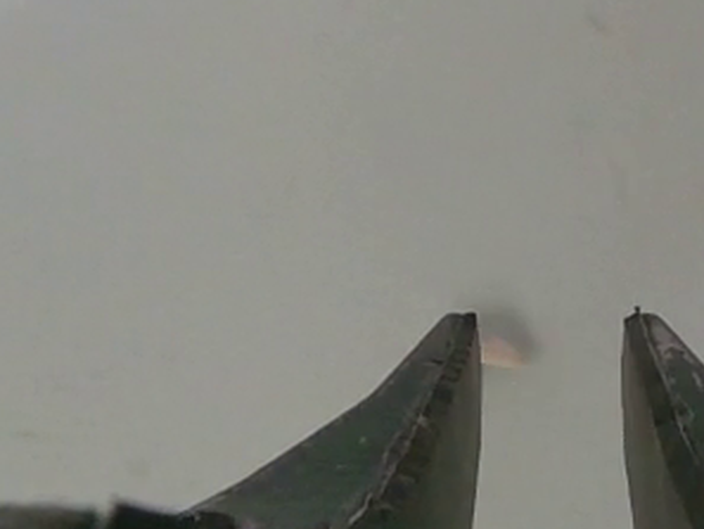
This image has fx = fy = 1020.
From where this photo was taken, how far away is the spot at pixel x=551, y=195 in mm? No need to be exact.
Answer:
332 millimeters
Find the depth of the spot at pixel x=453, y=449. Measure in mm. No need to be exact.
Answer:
107 millimeters
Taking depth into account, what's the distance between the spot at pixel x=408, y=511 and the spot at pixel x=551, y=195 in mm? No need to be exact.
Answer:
262 millimeters
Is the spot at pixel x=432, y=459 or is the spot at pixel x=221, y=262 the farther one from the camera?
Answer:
The spot at pixel x=221, y=262
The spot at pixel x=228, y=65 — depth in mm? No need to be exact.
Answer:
366 millimeters
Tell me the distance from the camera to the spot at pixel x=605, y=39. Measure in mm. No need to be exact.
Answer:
333 millimeters
